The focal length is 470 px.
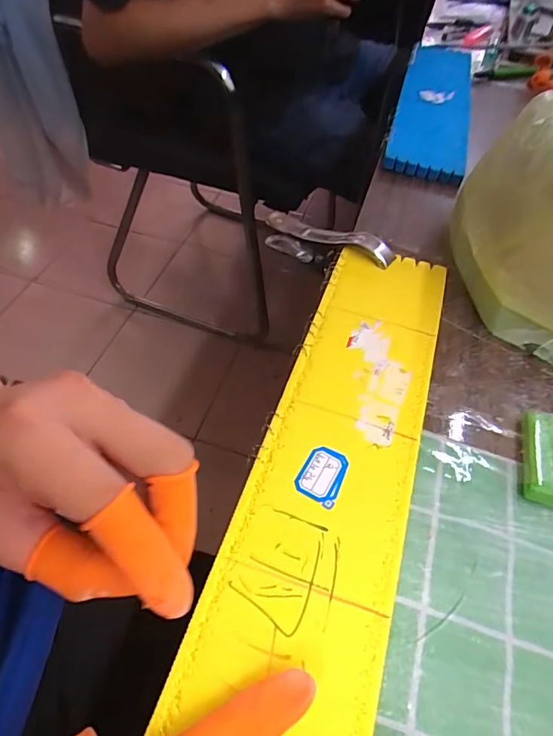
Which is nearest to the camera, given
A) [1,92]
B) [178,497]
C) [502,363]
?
[178,497]

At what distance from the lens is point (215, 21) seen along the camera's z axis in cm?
66.3

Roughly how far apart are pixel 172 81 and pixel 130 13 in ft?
0.415

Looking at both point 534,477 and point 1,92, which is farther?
point 1,92

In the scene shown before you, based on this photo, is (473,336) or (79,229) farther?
(79,229)

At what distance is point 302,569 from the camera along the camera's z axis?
0.213 metres

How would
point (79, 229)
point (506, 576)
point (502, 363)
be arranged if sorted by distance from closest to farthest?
point (506, 576) < point (502, 363) < point (79, 229)

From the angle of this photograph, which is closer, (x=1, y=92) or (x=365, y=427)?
(x=365, y=427)

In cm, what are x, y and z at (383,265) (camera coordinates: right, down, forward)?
(8.0, -7.7, 35.3)

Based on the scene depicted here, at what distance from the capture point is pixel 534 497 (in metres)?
0.250

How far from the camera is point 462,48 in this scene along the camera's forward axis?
68.1cm

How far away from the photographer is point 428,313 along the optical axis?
1.062 feet

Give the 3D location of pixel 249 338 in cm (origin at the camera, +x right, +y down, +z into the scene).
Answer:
(-7.0, -7.6, 119.4)

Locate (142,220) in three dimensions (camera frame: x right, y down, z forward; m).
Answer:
(-0.402, -0.445, 1.409)

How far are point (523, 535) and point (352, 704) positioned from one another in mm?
123

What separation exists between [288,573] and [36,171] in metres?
1.153

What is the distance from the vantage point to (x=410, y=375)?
289 millimetres

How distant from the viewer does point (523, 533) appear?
24.2 centimetres

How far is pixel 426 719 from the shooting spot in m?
0.191

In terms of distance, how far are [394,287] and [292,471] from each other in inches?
6.62

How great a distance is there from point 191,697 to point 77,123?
991mm

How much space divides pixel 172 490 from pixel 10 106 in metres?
1.034

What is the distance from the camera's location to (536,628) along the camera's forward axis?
0.707ft
